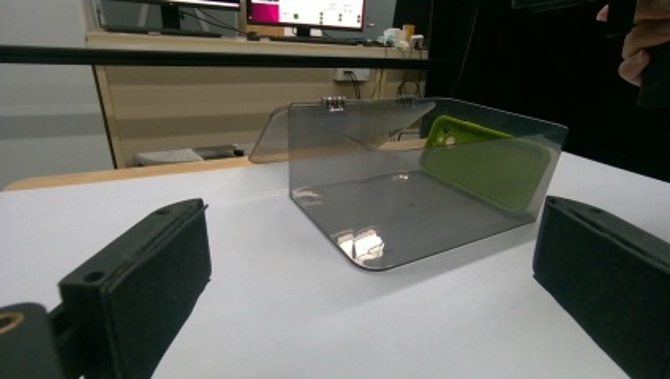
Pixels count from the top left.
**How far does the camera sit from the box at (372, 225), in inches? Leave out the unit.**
9.6

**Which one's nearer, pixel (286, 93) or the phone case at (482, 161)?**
phone case at (482, 161)

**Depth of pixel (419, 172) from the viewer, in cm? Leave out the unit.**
23.6

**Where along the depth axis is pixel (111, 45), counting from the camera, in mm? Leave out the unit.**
1121

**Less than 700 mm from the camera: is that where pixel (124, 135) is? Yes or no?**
No.

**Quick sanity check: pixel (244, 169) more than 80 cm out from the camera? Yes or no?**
No.

